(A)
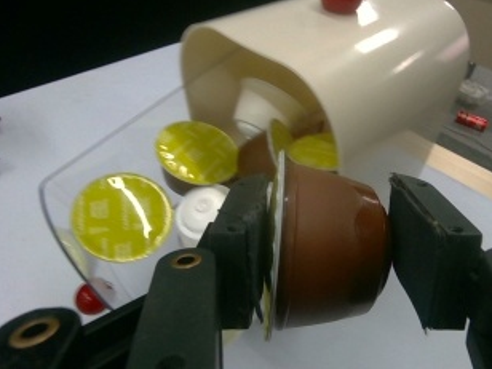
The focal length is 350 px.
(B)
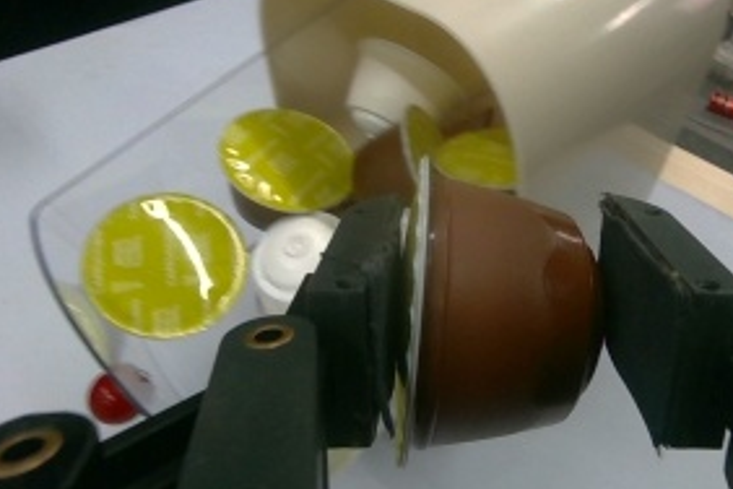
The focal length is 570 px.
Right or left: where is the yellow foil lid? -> left
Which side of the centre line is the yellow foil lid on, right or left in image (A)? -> left
